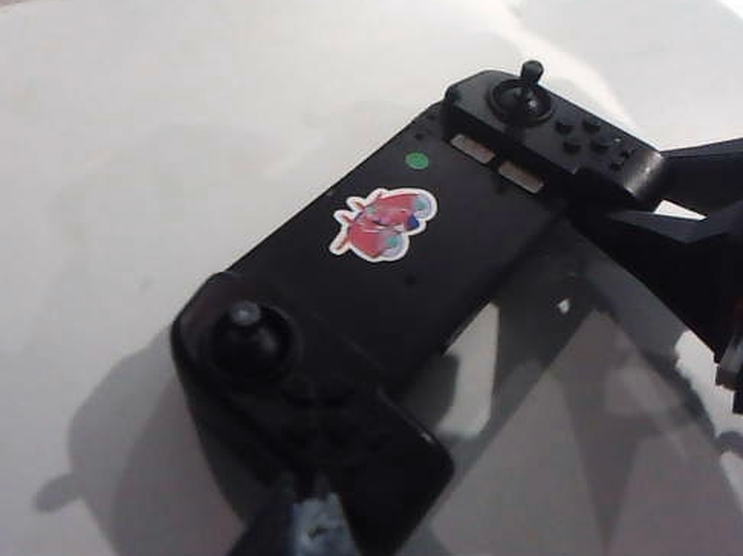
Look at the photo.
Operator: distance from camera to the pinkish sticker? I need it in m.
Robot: about 0.283 metres
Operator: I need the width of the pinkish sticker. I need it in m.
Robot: about 0.037 metres
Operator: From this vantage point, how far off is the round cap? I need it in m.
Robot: about 0.224 metres
